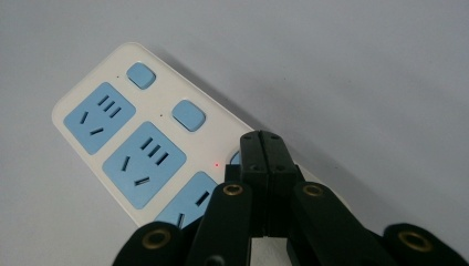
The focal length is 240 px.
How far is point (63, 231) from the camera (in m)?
0.145
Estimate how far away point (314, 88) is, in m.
0.147
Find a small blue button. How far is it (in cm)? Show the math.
Location: (188, 113)
Edge pixels: (180, 123), (196, 107)
Size in the image = sqrt((196 - 180)^2 + (123 - 107)^2) = 23 px
Physical size: about 1.1 cm
Distance from the camera = focal length * physical size / size in the image = 240 * 1.1 / 23 = 11.5 cm
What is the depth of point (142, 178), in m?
0.115
